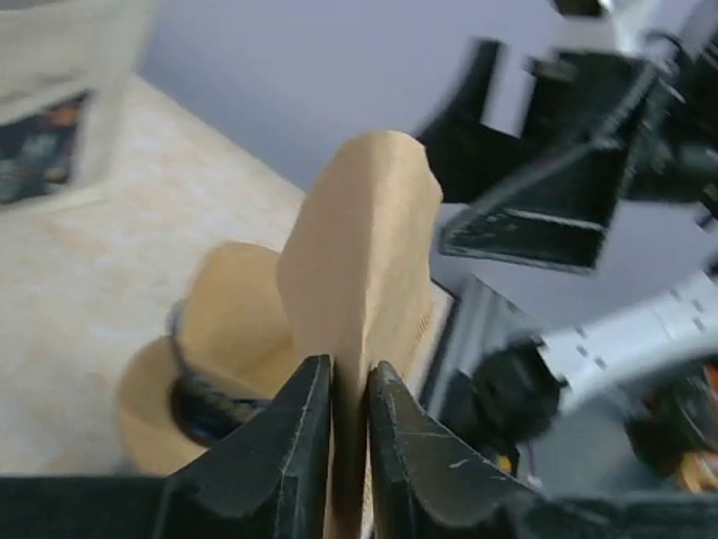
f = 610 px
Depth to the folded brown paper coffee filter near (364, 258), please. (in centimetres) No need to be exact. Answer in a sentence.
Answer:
The range from the camera to the folded brown paper coffee filter near (364, 258) is 14 centimetres.
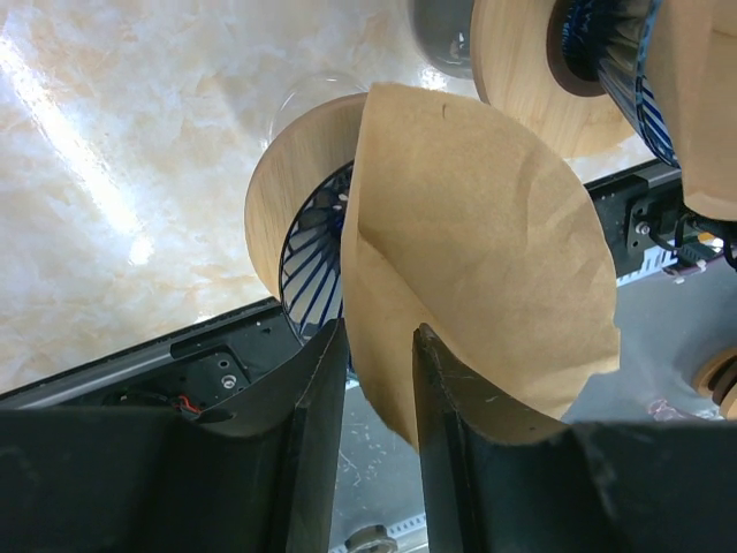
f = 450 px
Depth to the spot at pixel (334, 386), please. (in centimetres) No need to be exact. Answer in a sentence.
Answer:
The range from the camera to the spot at pixel (334, 386) is 11 centimetres.
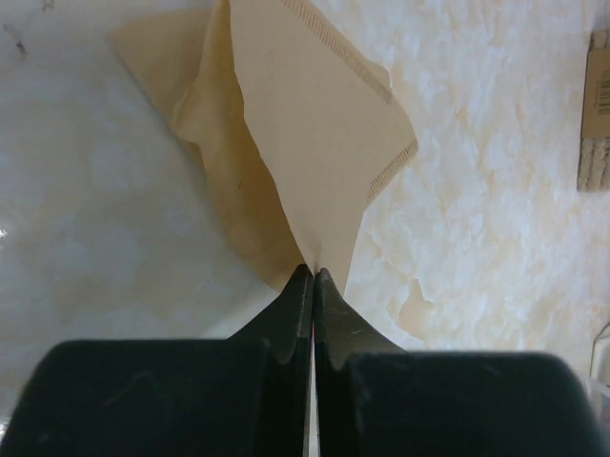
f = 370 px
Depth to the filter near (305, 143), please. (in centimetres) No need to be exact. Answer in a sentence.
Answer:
The range from the camera to the filter near (305, 143) is 16 centimetres.
